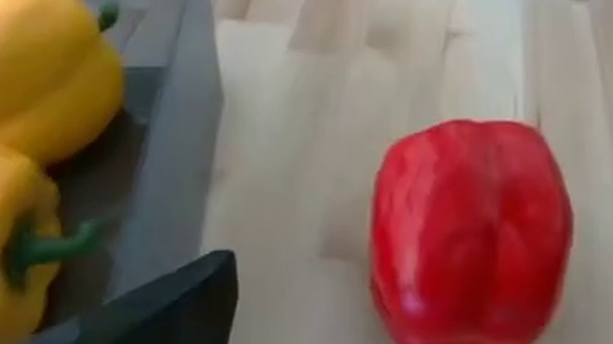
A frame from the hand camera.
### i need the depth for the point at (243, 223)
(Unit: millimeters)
239 millimeters

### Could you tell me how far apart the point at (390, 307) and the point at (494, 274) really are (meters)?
0.035 meters

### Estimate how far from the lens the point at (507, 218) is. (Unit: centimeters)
15.5 centimeters

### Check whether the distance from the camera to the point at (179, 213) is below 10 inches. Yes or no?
yes

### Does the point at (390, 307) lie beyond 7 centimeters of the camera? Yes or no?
yes

